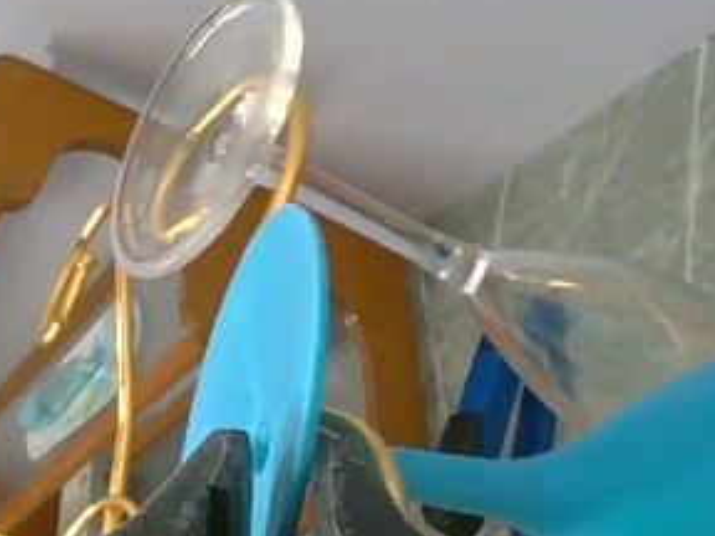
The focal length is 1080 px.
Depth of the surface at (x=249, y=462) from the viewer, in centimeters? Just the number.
14.2

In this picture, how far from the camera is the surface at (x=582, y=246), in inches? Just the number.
24.6

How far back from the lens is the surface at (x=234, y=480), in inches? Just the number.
5.2

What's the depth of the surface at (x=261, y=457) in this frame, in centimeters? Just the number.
14.4

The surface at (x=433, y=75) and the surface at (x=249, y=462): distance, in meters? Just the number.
0.525

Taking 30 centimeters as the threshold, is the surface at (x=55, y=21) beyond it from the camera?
yes

